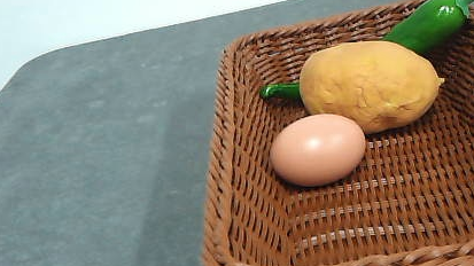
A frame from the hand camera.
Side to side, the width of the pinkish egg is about 5.8 centimetres.
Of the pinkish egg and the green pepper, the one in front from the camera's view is the pinkish egg.
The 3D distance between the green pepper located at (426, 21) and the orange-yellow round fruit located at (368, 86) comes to 8.8 centimetres.
